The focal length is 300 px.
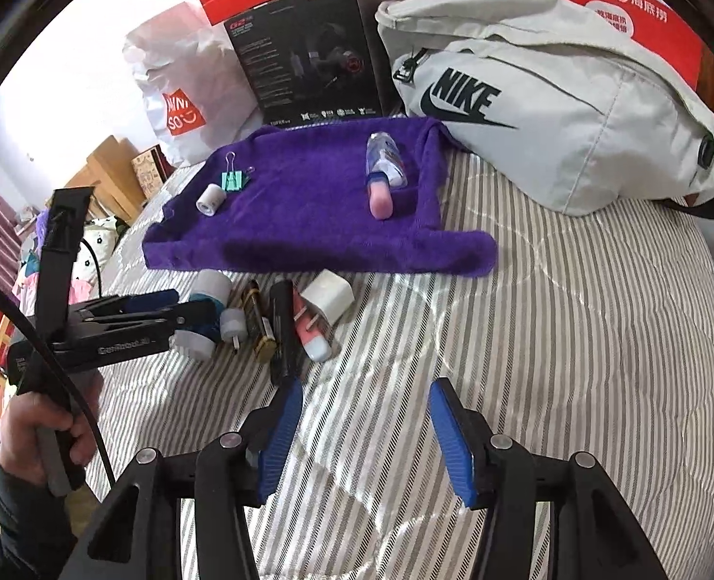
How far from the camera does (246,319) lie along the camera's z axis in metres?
0.226

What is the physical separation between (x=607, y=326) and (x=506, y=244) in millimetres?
108

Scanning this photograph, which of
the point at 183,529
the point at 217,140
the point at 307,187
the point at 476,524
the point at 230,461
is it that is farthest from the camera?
the point at 217,140

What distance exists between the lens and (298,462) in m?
0.165

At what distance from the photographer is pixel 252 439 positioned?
0.241 feet

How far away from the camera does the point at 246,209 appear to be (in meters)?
0.322

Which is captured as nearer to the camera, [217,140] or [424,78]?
[424,78]

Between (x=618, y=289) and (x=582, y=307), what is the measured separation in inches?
1.84

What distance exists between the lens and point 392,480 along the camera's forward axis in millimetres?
148

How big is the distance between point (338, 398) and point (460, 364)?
0.272ft

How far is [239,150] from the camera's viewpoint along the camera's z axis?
376mm

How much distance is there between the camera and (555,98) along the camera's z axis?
0.156m

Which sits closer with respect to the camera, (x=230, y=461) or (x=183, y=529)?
(x=230, y=461)

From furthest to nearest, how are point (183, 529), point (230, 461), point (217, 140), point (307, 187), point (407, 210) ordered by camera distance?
point (217, 140)
point (307, 187)
point (407, 210)
point (183, 529)
point (230, 461)

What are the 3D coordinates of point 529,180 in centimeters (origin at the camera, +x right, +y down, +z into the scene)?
(15.9, -10.5, 23.0)

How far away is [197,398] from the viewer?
206mm

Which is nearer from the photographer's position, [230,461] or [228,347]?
[230,461]

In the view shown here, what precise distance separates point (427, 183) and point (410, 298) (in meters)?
0.100

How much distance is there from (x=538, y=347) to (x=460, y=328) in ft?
0.189

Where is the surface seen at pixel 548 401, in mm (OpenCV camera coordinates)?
(121, 69, 150)

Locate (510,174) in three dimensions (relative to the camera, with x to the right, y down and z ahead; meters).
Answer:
(0.150, -0.116, 0.250)

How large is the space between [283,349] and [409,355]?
0.086 m

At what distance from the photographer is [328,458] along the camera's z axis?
0.537ft
